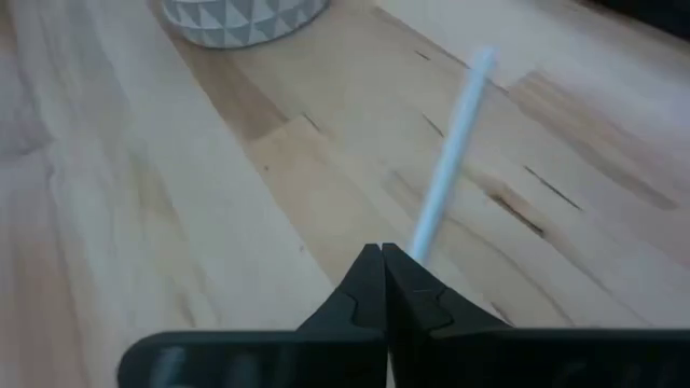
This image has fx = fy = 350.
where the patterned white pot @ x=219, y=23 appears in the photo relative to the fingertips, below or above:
Above
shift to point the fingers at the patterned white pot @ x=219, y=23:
Left 9 centimeters, then up 8 centimeters
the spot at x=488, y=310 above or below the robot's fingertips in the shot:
Below
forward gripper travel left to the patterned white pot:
14 centimeters
